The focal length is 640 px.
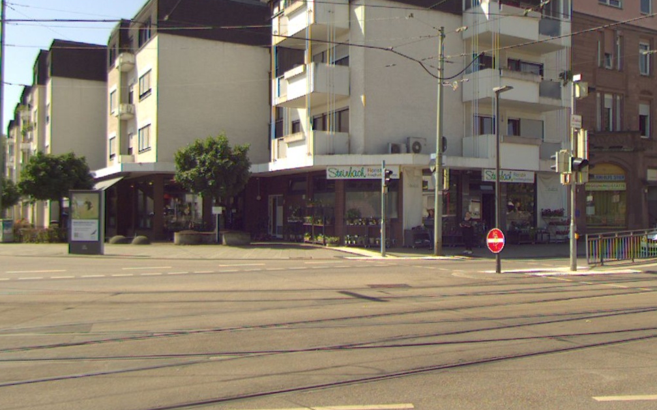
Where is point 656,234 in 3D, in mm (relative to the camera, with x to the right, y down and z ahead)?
(10657, 918, 20485)

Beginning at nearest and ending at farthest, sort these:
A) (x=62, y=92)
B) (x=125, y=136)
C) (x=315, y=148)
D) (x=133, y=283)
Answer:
(x=133, y=283) → (x=315, y=148) → (x=125, y=136) → (x=62, y=92)

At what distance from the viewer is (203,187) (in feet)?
90.4

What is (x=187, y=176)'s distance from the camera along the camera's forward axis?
27.7m

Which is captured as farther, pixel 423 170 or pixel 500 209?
pixel 500 209

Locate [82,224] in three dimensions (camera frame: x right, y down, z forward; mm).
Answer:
(-9213, 705, 24420)

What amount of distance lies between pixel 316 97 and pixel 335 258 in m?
9.49

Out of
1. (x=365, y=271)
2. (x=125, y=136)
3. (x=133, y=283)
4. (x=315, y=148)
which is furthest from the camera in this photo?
(x=125, y=136)

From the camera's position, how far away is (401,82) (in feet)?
89.6

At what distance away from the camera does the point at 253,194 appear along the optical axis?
34.8m

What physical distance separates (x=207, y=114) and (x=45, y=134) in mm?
15581

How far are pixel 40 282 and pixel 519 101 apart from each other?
22.5 meters

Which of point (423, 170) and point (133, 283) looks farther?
point (423, 170)

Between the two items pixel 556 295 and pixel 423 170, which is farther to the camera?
pixel 423 170

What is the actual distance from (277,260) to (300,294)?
905 cm

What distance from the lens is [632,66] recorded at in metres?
34.9

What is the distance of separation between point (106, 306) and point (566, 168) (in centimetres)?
1228

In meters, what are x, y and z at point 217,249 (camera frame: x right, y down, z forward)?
(-4.20, 1.63, 24.51)

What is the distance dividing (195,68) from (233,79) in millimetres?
2047

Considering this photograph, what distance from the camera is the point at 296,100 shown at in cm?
2949

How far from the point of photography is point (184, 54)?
108 ft

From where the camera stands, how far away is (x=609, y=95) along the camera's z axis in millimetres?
34178

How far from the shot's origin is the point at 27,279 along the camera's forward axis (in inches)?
582
